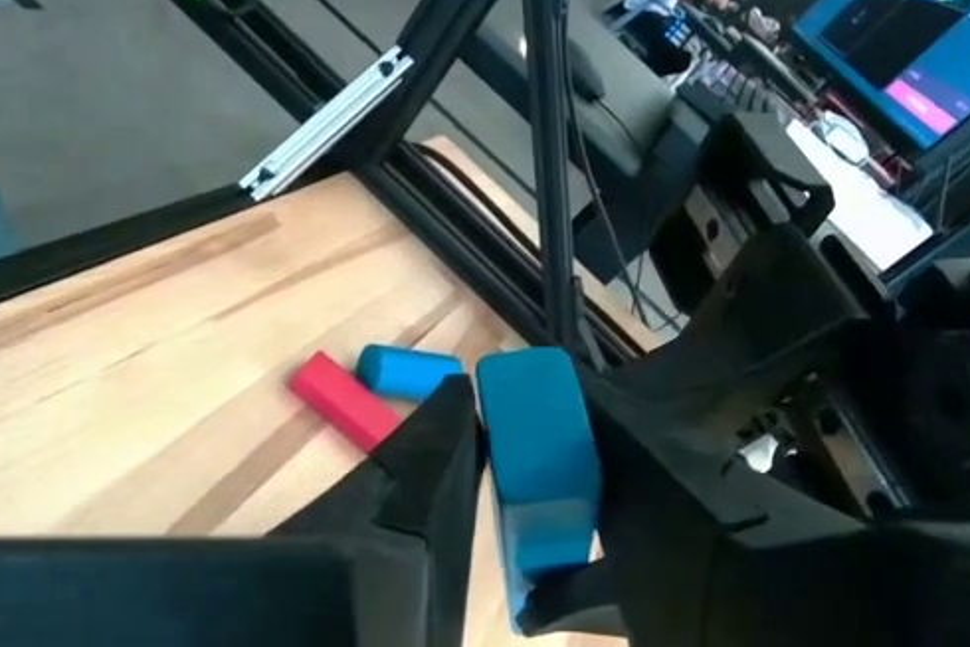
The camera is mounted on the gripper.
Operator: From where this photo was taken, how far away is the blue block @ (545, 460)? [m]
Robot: 0.090 m.
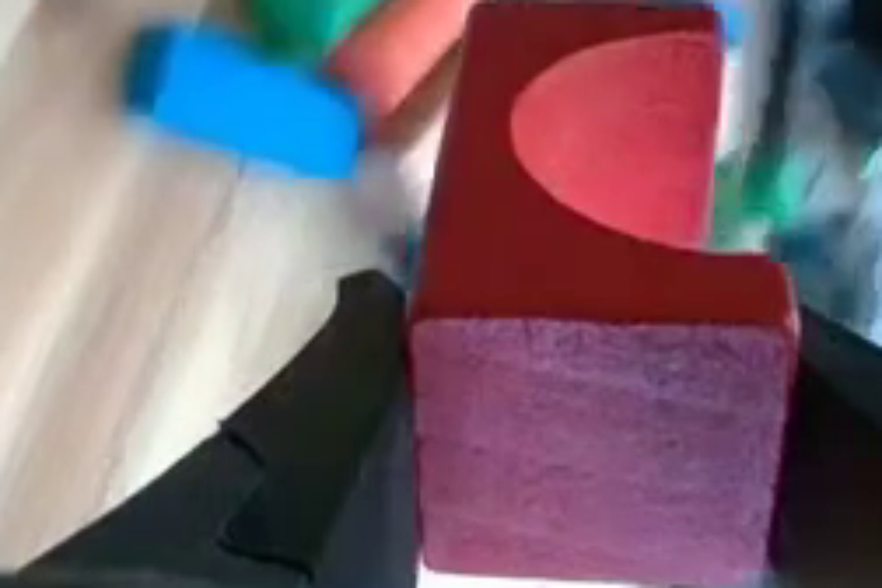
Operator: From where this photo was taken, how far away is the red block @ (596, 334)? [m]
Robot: 0.083 m.
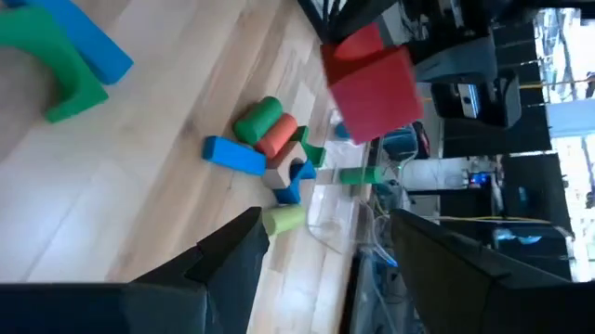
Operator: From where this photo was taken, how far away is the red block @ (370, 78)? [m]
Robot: 0.118 m.
